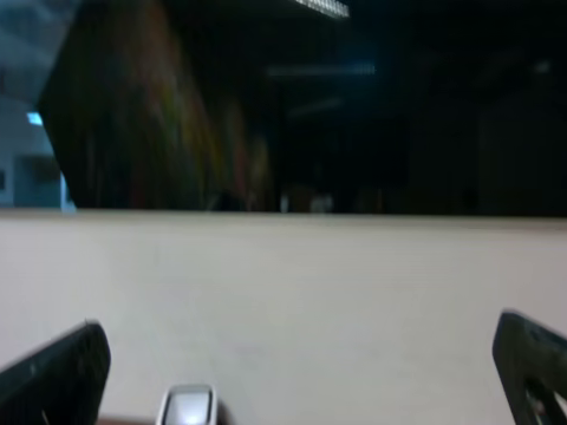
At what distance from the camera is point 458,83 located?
61.7cm

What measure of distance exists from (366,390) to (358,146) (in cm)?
40.7

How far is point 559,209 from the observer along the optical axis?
1.987ft

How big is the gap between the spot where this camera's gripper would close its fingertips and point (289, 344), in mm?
586

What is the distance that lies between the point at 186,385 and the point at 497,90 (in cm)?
72.9

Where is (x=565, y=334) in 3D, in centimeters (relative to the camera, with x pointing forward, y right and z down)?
(58.4, 44.2, 19.2)

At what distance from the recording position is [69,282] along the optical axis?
2.315 feet

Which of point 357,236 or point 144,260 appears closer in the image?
point 357,236

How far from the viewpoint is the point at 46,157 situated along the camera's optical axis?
28.43 inches

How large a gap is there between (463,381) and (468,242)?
22.7 centimetres

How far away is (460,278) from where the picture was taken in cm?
60.5

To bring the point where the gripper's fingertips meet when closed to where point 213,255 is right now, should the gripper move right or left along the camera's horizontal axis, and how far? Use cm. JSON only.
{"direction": "left", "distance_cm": 12.3}

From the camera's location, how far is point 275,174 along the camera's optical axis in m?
0.666

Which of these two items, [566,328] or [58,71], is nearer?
[566,328]

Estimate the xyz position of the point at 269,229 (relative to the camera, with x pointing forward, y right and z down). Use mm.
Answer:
(648, -22, 29)

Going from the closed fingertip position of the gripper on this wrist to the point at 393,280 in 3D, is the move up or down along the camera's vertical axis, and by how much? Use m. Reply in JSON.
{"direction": "down", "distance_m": 0.076}

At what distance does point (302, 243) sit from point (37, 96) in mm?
565

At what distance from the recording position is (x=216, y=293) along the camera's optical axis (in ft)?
2.182

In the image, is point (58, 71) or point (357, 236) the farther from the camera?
point (58, 71)

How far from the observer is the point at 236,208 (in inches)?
26.67

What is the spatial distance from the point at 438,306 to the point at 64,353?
24.48 inches

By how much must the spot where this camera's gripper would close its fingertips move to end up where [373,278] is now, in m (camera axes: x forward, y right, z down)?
(0.530, 0.146, 0.073)

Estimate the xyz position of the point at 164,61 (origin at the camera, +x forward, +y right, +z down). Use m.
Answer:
(0.679, -0.210, -0.266)

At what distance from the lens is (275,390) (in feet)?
2.155

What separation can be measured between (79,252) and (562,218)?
830 mm
